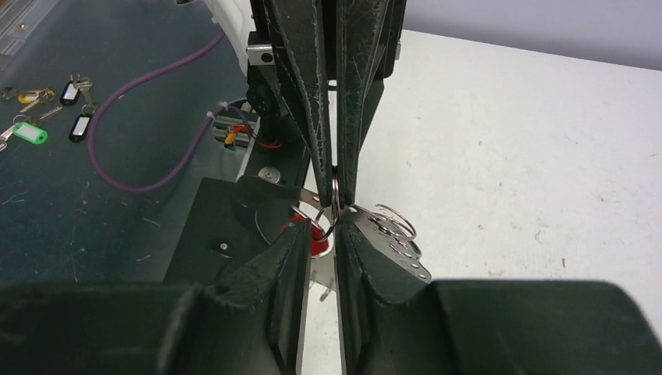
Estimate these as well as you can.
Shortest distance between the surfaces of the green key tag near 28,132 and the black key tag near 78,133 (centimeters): 3.2
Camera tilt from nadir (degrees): 27
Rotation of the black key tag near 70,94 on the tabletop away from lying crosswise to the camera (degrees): 84
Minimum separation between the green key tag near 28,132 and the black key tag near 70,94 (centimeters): 4.8
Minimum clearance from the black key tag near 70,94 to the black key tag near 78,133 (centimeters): 2.9
